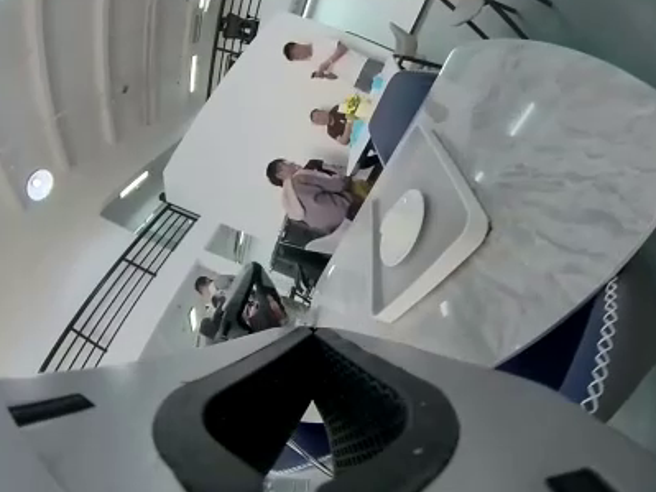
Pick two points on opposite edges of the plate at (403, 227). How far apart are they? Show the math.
Actual size ≈ 15.4 cm
Edge pixels: (388, 265), (413, 190)
Apparent size = √((413 − 388)² + (265 − 190)²) = 79 px
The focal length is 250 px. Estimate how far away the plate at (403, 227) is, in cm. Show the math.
Distance = focal length × actual size / apparent size = 250 × 15.4 / 79 = 48.7 cm
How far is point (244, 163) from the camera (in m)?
3.696
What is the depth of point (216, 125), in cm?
343.4
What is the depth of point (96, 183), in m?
4.348
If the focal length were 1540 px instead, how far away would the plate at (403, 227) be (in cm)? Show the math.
Distance = focal length × actual size / apparent size = 1540 × 15.4 / 79 = 300.2 cm
